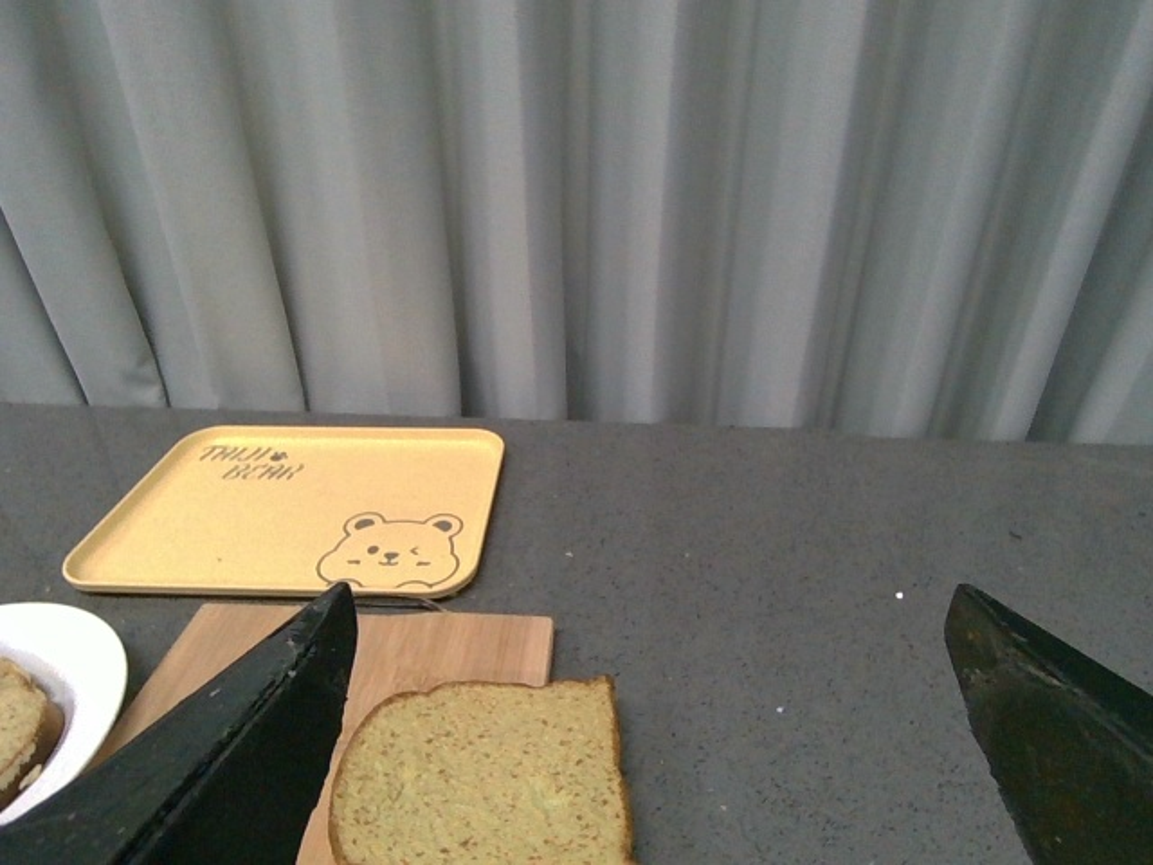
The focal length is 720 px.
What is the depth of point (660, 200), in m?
0.62
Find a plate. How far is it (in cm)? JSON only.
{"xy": [69, 649], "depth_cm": 43.1}
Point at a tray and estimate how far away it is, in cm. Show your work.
Pixel: (245, 509)
Edges: (115, 509), (489, 513)
Span in pixels = √((489 − 115)² + (513 − 509)²) = 374 px
Physical span ≈ 30.7 cm
Depth = focal length × physical span / span in pixels = 720 × 30.7 / 374 = 59.1 cm
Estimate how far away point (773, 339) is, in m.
0.68
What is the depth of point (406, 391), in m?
0.72
